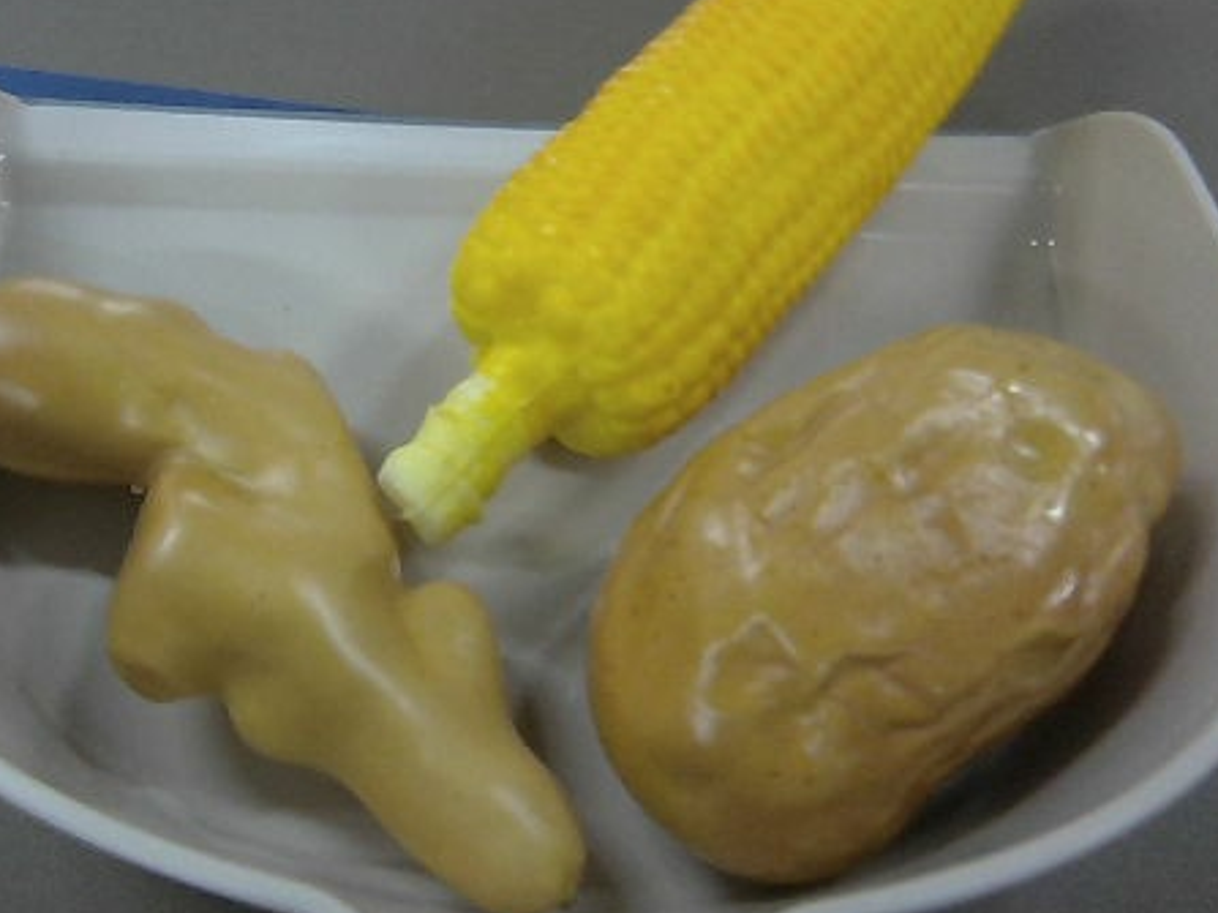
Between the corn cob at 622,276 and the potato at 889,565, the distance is 6.2 cm.
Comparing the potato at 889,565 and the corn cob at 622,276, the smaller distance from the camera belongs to the potato.
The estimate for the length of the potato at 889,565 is 8.8 cm.
